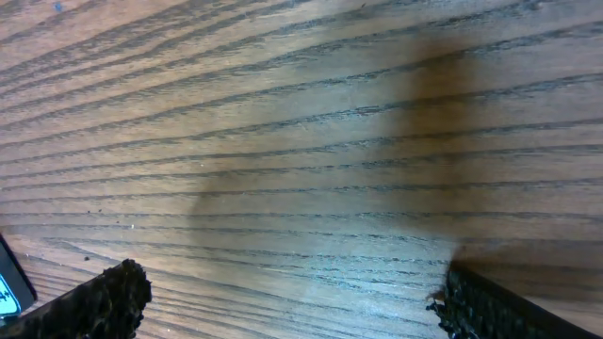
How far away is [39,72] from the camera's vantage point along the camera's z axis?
0.12 metres

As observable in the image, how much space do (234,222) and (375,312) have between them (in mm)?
61

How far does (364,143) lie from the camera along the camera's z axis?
3.64 inches

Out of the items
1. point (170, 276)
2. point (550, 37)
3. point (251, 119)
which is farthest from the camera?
point (170, 276)

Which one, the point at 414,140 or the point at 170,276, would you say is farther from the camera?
the point at 170,276

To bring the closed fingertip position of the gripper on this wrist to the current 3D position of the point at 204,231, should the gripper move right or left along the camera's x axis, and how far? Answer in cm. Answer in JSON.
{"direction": "left", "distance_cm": 3.7}

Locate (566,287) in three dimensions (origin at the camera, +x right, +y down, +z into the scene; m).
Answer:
(0.077, 0.034, 0.087)

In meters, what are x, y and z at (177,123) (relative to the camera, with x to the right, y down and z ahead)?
(-0.044, -0.016, 0.110)

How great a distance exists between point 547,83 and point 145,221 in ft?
0.48

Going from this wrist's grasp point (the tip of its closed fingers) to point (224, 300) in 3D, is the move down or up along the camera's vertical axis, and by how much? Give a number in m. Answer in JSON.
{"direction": "down", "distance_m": 0.022}

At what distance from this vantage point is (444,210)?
0.09 metres

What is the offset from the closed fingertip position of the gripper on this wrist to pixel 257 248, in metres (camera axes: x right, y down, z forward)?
(-0.016, -0.004, 0.022)

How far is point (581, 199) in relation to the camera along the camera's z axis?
80 mm

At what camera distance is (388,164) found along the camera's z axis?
92mm

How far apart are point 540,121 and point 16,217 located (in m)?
0.23

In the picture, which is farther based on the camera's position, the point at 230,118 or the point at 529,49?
the point at 230,118

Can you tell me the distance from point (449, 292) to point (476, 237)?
0.02 metres

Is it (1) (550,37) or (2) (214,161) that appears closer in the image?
(1) (550,37)

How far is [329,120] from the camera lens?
93mm

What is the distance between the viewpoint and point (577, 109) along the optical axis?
7.4cm

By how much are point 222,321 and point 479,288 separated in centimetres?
10.5

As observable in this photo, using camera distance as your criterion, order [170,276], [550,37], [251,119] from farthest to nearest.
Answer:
[170,276] → [251,119] → [550,37]

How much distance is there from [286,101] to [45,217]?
0.14 metres

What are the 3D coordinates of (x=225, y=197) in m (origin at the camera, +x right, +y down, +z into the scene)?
(-0.027, 0.011, 0.114)

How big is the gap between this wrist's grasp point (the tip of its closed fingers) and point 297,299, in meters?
0.03

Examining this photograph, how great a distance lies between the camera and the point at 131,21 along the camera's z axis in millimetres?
103

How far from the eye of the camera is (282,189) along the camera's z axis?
0.347 ft
